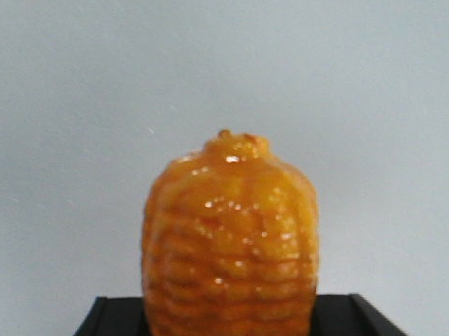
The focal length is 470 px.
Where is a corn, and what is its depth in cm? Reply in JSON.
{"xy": [231, 244], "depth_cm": 9.3}
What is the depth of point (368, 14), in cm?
18.0
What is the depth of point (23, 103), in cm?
18.3
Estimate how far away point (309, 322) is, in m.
0.106
